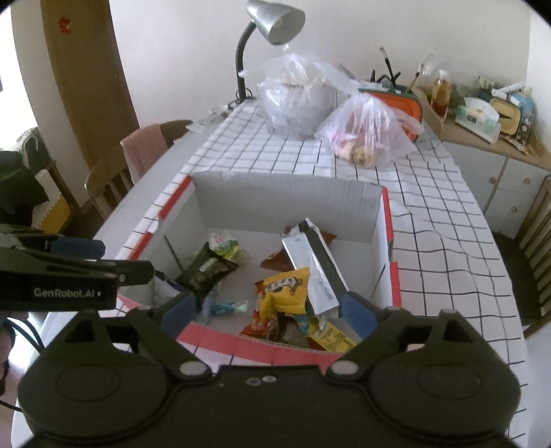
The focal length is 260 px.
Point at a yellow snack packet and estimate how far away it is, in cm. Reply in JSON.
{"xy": [286, 289], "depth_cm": 24.7}
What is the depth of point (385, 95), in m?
0.485
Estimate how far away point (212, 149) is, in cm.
63.3
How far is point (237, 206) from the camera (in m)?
0.383
